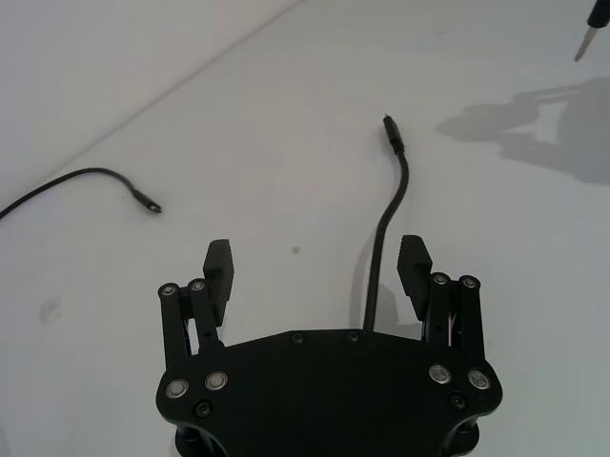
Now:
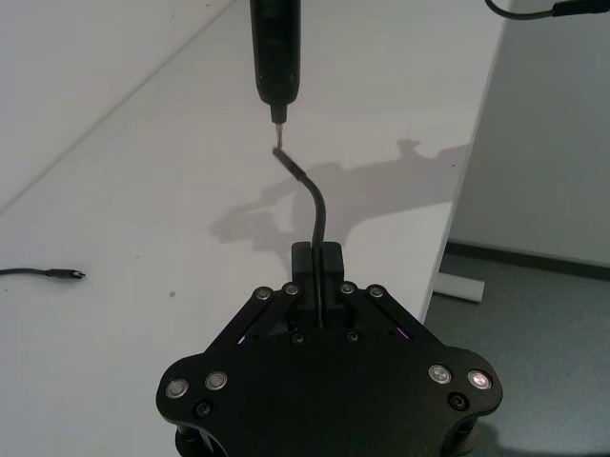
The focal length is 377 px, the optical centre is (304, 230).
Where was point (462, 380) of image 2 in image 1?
on the gripper
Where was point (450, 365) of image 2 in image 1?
on the gripper
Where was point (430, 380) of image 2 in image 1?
on the gripper
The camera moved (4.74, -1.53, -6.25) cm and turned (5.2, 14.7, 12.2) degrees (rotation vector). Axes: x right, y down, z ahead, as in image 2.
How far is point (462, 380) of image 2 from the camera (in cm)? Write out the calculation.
In image 1: it moves with the camera, so can't triangulate
Estimated depth ≈ 10.4 cm
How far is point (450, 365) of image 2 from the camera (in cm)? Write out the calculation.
In image 1: it moves with the camera, so can't triangulate
Estimated depth ≈ 10.8 cm
